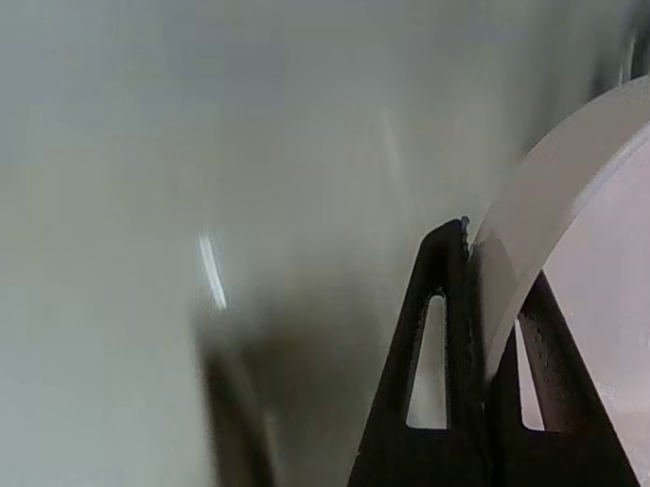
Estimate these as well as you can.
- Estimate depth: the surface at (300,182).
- 37.3 cm
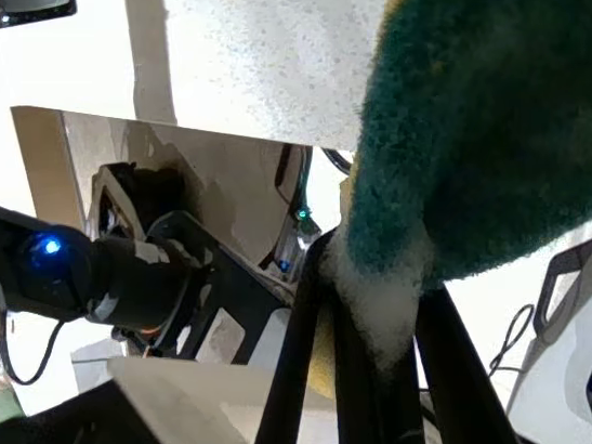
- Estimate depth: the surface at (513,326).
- 116.1 cm
